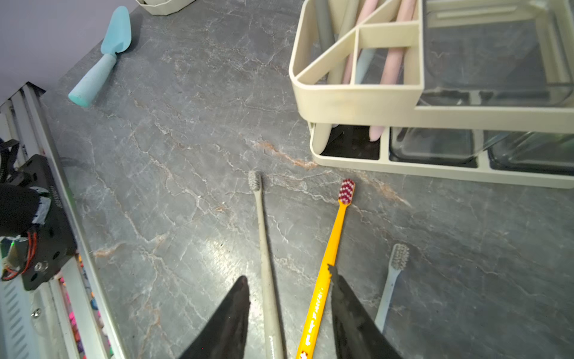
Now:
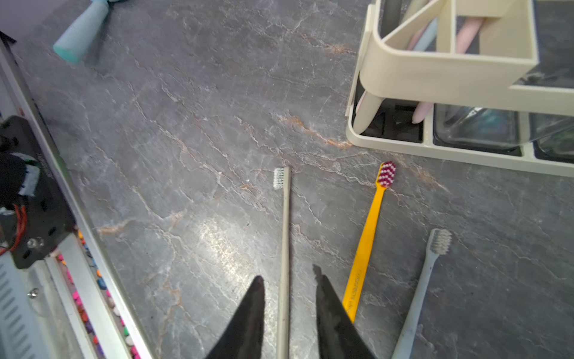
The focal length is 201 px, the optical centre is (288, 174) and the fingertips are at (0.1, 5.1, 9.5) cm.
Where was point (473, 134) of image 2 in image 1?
[427, 148]
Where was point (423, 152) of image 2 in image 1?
[382, 168]
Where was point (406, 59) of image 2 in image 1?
[315, 92]
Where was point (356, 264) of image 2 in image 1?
[319, 282]
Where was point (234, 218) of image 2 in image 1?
[209, 238]
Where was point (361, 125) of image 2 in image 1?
[319, 147]
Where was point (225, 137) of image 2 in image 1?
[205, 163]
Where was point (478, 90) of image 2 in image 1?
[388, 113]
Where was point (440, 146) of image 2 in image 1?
[395, 161]
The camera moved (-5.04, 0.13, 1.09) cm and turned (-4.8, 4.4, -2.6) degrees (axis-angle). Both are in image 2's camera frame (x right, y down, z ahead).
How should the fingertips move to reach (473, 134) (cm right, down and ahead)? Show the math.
In image 1: (427, 148)
Lens distortion: small
With the camera's turn undone = (427, 148) rotated by (4.8, -4.4, 2.6) degrees = (408, 138)
Shift in x = 408 - 473 = -65 px
Pixels from centre = 408 - 288 = 120 px
Depth = (focal length × move right - pixels from centre × move ahead) / shift = (201 × (-5.04) - 120 × 1.09) / (-65) = (-1013.04 - 130.8) / (-65) = -1143.84 / (-65) = 17.6 cm
Right of the camera ≈ 16.2 cm
Down from the camera ≈ -3.2 cm
From the fingertips = (right, down, depth) - fingertips = (16.2, -3.2, 17.6) - (0.1, 5.1, 9.5) = (16.1, -8.3, 8.1) cm
Between the fingers? no
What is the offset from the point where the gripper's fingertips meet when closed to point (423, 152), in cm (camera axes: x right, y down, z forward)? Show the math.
In image 1: (382, 168)
Lens distortion: small
With the camera's turn undone = (382, 168) rotated by (4.8, -4.4, 2.6) degrees = (365, 155)
Shift in x = 365 - 423 = -58 px
Pixels from centre = 365 - 288 = 77 px
Depth = (focal length × move right - pixels from centre × move ahead) / shift = (201 × (-5.04) - 77 × 1.09) / (-58) = (-1013.04 - 83.93) / (-58) = -1096.97 / (-58) = 18.9 cm
Right of the camera ≈ 12.7 cm
Down from the camera ≈ -1.9 cm
From the fingertips = (right, down, depth) - fingertips = (12.7, -1.9, 18.9) - (0.1, 5.1, 9.5) = (12.6, -7.0, 9.4) cm
Between the fingers? no
